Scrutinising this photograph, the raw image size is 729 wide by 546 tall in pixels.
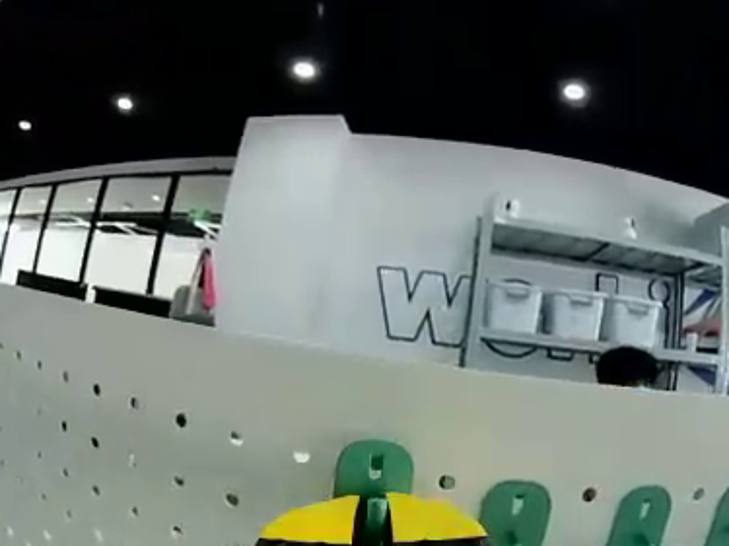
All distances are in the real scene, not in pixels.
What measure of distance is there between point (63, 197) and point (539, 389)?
5.453m

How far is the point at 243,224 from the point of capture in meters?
2.605

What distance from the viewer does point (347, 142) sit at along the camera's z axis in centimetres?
277.4

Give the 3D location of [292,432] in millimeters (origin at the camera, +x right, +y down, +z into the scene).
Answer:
(-25, 54, 132)

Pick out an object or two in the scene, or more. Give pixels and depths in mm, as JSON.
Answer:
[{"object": "white pegboard", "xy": [135, 467], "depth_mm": 142}, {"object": "green hook", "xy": [372, 475], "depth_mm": 122}]

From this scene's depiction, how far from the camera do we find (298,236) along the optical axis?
8.361 feet

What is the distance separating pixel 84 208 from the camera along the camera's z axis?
3.855m

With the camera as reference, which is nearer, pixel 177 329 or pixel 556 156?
pixel 177 329

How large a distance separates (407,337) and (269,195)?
1276 mm

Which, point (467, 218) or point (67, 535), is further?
point (467, 218)

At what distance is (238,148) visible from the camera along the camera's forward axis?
3.514 m

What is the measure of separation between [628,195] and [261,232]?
2.547 meters

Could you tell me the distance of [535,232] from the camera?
6.578 ft

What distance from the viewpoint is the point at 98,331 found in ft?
0.513

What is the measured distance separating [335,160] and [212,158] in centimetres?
171.6

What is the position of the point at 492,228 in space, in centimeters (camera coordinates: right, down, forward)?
(62.5, -22.5, 193.8)

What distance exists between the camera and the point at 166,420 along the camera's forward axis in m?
0.142
